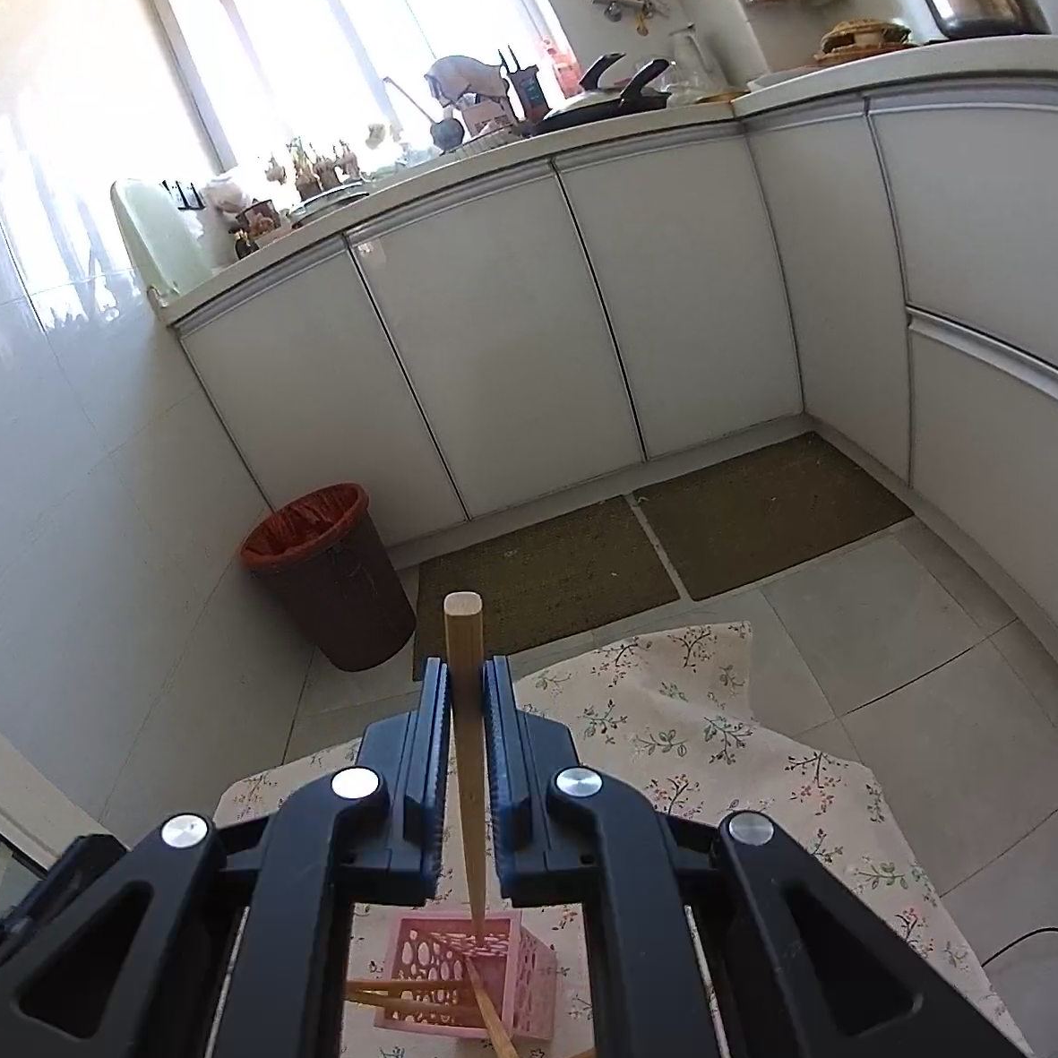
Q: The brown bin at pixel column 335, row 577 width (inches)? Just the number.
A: 8.7
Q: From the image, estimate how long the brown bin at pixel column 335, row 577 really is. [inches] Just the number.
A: 14.4
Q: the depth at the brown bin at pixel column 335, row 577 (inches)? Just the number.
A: 36.3
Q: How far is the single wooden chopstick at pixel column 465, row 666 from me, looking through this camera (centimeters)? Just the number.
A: 11.1
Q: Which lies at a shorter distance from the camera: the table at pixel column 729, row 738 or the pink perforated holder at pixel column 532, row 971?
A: pink perforated holder
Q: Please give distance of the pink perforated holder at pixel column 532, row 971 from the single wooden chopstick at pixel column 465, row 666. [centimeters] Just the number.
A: 25.2
